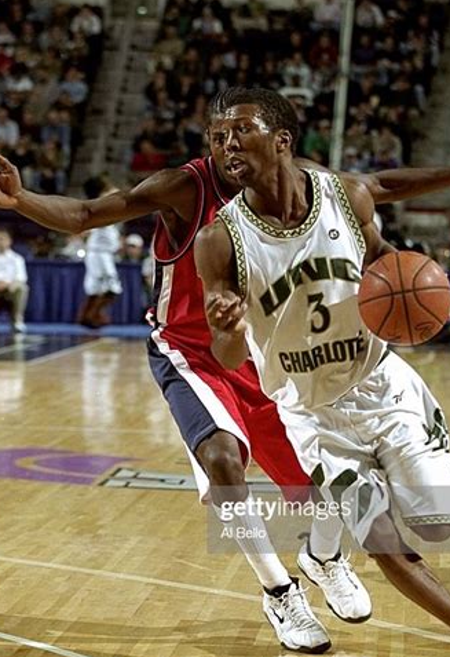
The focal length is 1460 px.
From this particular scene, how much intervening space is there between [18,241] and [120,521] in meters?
13.5

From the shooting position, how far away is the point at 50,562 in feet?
19.5

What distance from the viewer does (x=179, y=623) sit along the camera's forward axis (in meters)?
5.04

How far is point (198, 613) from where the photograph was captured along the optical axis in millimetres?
5194

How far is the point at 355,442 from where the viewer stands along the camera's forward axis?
4.49m

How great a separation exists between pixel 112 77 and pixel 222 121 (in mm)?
18387

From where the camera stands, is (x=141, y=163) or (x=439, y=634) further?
(x=141, y=163)

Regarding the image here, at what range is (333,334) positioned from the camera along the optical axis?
4470 mm

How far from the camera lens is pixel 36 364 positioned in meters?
14.3

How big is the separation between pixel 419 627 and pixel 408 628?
0.14 feet

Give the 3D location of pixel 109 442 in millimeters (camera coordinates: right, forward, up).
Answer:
(-740, 9377, -732)

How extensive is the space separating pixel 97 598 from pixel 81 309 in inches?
535

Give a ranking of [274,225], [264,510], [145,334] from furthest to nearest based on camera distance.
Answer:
1. [145,334]
2. [264,510]
3. [274,225]

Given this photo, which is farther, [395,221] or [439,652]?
[395,221]

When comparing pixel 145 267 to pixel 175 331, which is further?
pixel 145 267

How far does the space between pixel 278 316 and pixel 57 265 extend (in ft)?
48.1

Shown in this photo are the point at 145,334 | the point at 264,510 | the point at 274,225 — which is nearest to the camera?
the point at 274,225

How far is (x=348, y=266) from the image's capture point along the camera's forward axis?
448 cm

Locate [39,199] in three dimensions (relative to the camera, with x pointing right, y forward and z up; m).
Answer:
(-0.59, 4.71, 0.41)

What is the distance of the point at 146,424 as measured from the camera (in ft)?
33.5

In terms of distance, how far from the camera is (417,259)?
172 inches

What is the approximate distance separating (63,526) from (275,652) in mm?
2210

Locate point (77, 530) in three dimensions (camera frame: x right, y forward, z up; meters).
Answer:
(-0.67, 6.61, -0.91)
